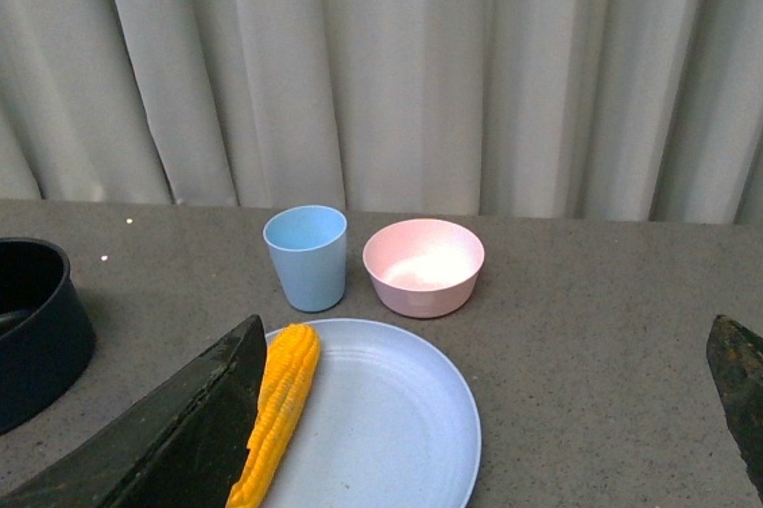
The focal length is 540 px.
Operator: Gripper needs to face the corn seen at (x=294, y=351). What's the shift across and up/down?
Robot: left by 116mm, then down by 236mm
